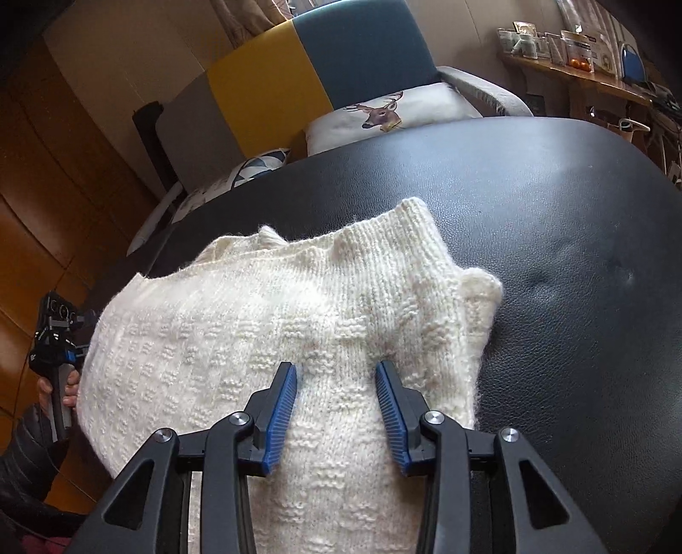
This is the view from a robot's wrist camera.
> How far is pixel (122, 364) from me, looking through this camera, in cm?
Pixel (122, 364) sits about 18.2cm away.
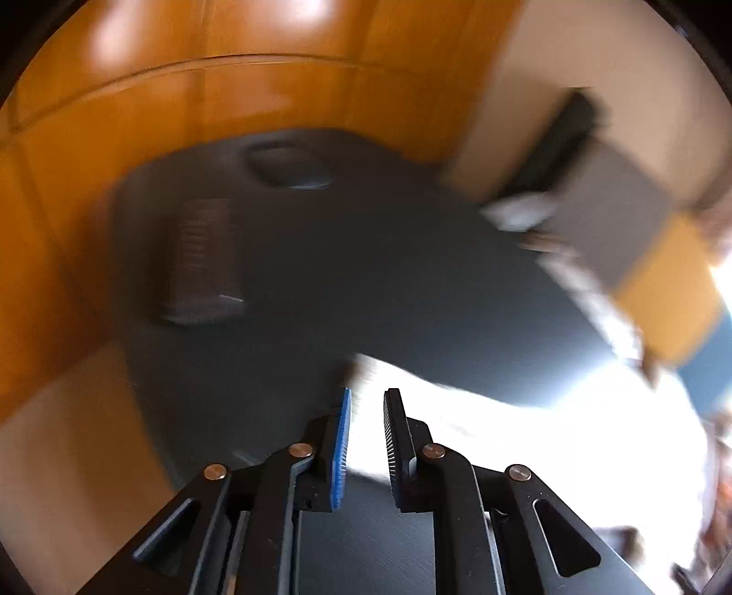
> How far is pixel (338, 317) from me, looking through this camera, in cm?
Pixel (338, 317) sits about 23.2cm away.
